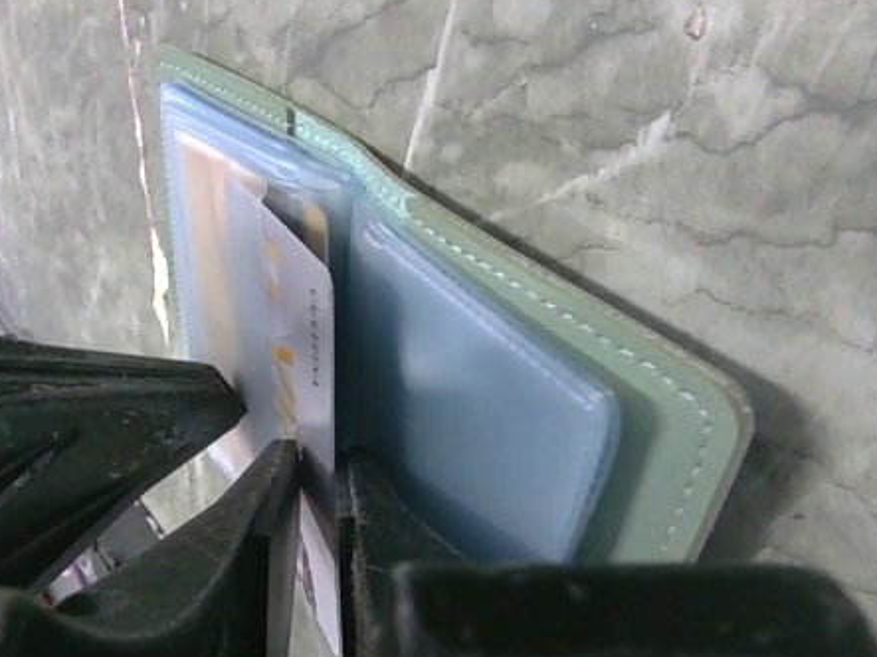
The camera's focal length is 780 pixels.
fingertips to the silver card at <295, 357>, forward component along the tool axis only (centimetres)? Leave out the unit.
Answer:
1.1
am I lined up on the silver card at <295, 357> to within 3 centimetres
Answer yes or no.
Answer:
yes
